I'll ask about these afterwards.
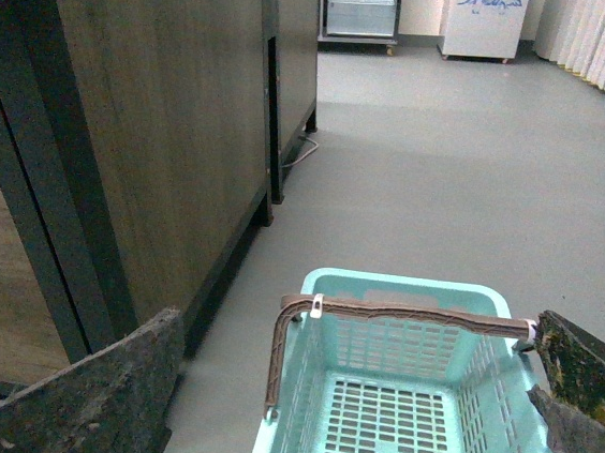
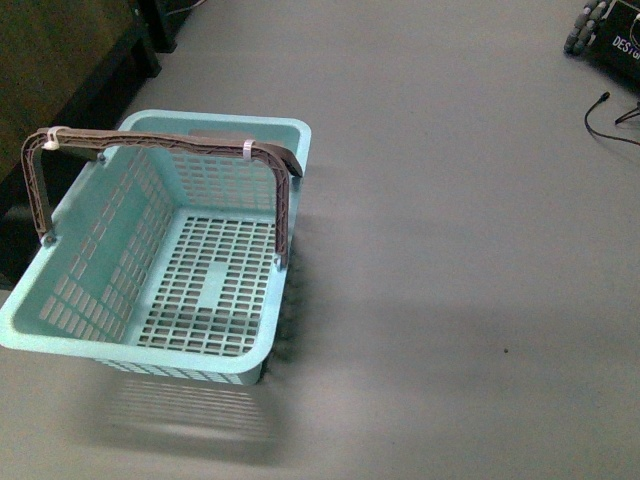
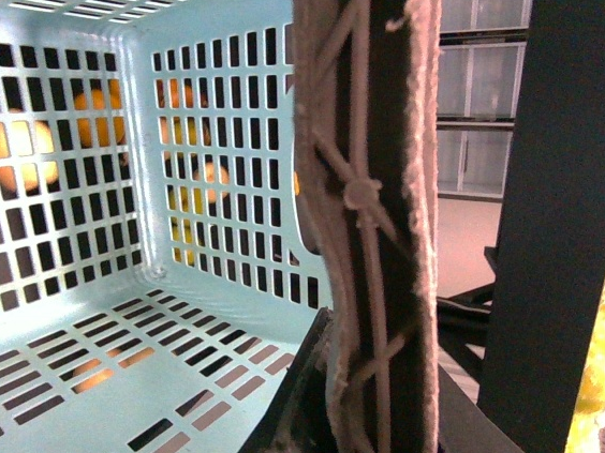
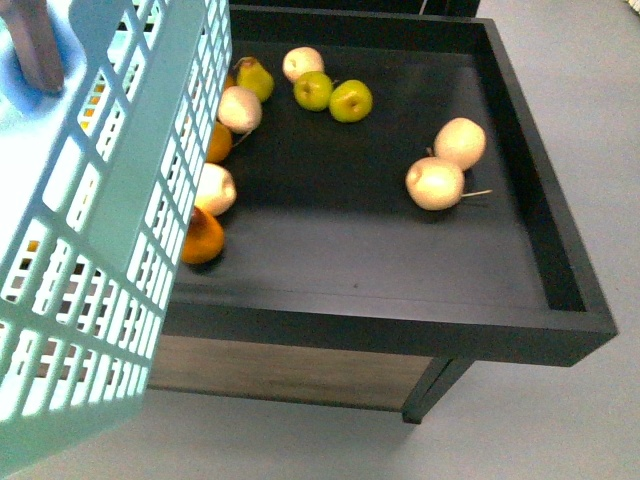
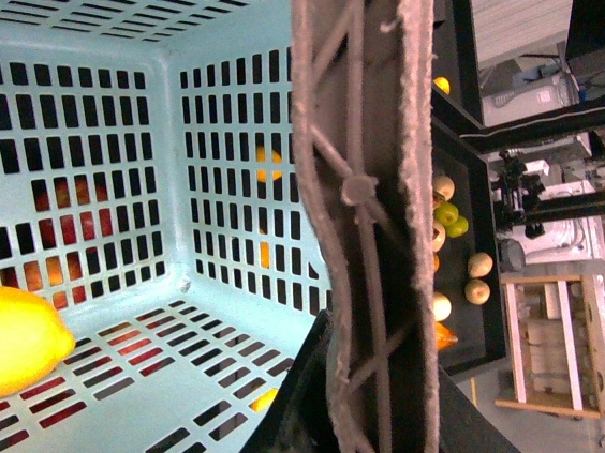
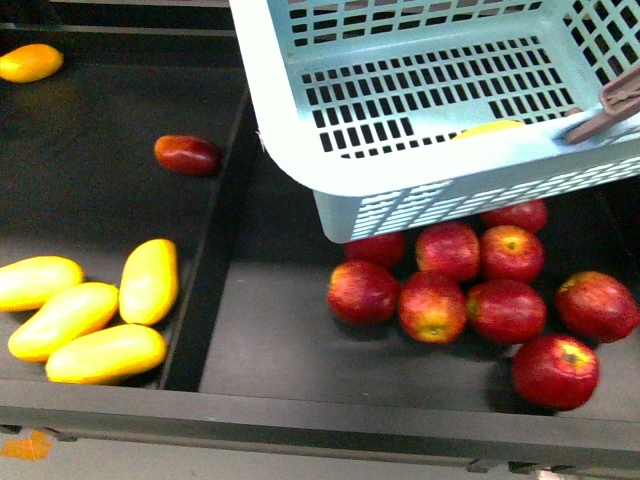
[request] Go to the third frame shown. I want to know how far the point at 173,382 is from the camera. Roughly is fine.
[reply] 0.27 metres
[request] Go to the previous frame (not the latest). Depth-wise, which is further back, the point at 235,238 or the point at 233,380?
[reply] the point at 235,238
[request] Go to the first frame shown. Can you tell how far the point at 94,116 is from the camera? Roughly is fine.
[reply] 0.42 metres
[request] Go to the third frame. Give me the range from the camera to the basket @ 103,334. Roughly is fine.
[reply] 0.32 metres
